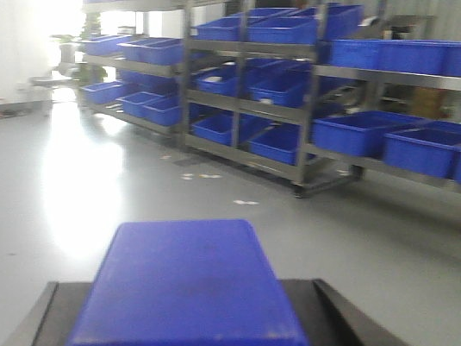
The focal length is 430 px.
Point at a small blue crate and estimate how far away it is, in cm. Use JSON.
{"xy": [427, 150], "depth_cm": 190.6}
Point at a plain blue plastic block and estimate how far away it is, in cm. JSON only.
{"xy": [188, 328], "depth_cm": 7.7}
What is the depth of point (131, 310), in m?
0.083
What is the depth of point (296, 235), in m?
2.284
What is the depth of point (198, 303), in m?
0.084
